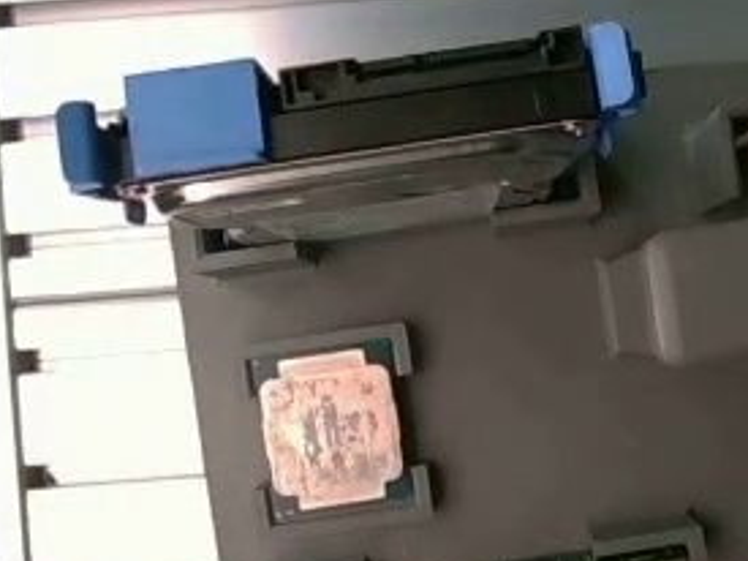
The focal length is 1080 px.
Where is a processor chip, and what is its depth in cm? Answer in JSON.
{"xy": [330, 409], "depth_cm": 34.7}
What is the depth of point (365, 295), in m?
0.360
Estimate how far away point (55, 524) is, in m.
0.368
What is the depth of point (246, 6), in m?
0.370
